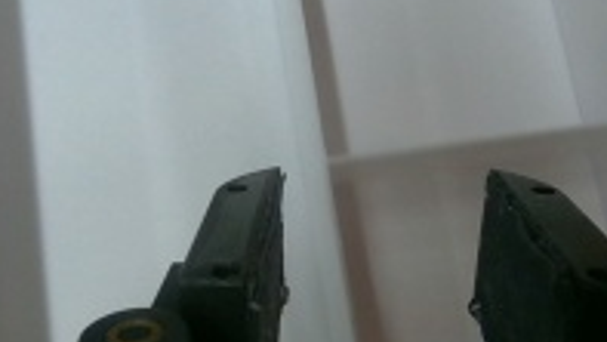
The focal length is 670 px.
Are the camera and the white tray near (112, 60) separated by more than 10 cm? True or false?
True.
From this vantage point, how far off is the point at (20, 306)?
Around 14.4 cm.
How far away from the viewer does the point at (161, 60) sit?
Around 16.0 cm.
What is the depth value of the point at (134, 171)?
Around 15.3 cm.
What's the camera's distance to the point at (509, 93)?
Around 16.6 cm.
